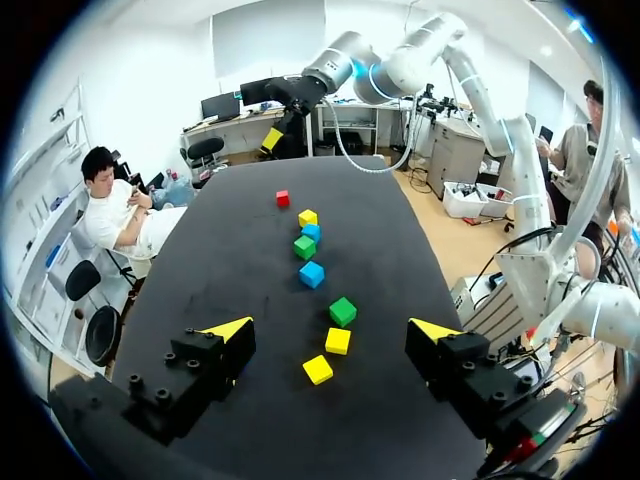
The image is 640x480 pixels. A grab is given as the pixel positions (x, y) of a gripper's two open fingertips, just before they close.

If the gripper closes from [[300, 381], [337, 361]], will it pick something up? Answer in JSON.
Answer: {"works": true}

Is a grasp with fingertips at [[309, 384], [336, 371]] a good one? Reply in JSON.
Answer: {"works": true}

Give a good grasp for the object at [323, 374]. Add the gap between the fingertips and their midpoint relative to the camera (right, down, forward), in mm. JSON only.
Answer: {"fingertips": [[303, 379], [335, 363]], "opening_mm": 52, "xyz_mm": [-14, 177, 255]}

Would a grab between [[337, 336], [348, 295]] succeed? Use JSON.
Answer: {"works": false, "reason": "blocked"}

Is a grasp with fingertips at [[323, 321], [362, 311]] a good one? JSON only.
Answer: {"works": true}

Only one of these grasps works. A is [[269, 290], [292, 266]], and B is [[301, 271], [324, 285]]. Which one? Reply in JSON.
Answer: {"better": "B", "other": "misses"}

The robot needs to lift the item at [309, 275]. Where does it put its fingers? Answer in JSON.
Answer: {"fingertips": [[307, 294], [327, 269]]}

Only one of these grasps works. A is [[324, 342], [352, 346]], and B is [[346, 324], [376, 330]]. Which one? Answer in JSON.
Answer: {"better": "A", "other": "misses"}

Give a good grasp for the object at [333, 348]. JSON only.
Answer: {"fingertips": [[321, 340], [355, 346]]}

